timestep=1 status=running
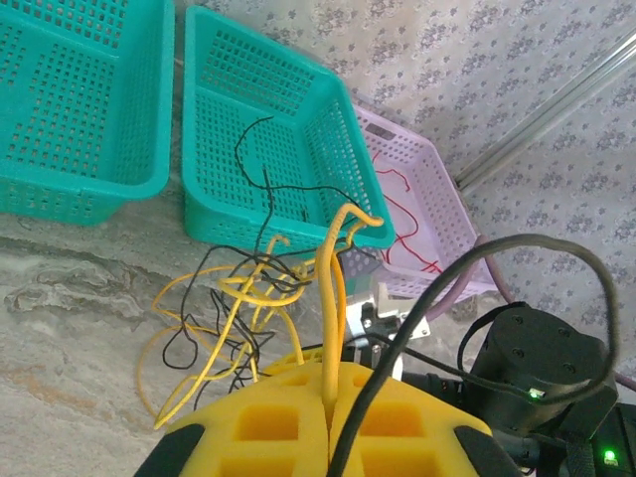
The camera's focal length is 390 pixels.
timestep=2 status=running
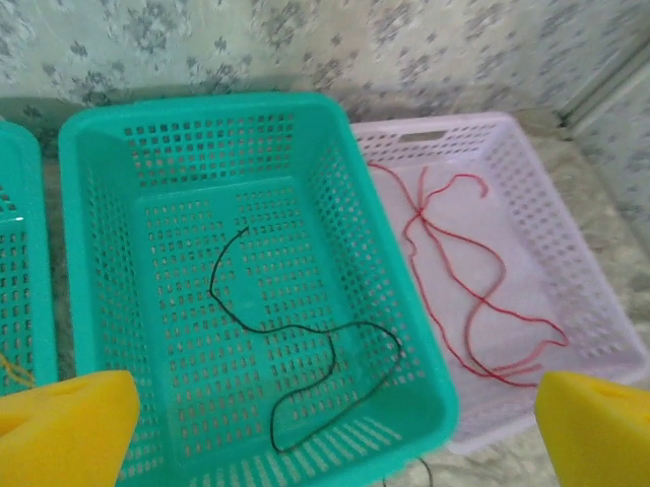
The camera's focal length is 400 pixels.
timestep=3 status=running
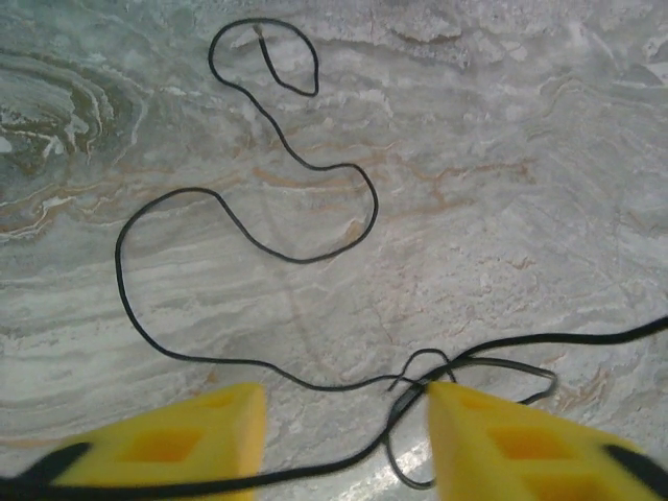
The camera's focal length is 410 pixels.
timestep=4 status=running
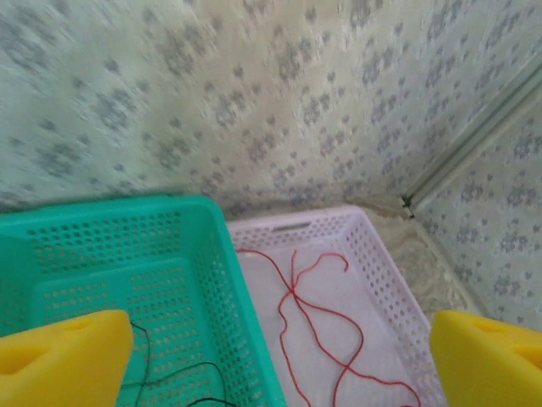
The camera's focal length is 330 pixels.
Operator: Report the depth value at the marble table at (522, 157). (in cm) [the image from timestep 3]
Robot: about 21.1 cm
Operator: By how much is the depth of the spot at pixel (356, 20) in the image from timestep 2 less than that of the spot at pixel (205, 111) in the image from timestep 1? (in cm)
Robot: 18.1 cm
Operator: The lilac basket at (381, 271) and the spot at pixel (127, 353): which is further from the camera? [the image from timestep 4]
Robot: the lilac basket at (381, 271)
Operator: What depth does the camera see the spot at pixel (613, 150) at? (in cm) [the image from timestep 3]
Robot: about 22.6 cm
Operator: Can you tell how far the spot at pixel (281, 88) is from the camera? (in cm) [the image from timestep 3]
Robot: about 18.7 cm
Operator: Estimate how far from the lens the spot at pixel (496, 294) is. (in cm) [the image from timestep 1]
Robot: about 76.8 cm
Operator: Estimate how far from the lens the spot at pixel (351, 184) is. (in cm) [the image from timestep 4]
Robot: about 62.5 cm
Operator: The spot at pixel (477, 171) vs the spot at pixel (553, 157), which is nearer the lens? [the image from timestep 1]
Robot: the spot at pixel (553, 157)
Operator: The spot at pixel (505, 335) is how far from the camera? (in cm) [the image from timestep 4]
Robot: about 7.4 cm
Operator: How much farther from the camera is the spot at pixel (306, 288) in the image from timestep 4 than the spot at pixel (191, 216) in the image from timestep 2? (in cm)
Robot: 7.9 cm
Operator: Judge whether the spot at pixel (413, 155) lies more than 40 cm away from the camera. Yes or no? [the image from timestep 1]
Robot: yes
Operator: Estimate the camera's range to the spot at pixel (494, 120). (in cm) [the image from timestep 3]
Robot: about 21.1 cm
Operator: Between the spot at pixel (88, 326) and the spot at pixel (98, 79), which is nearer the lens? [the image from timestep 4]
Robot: the spot at pixel (88, 326)
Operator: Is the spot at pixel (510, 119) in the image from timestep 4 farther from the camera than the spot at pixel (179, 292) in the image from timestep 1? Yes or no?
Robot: yes
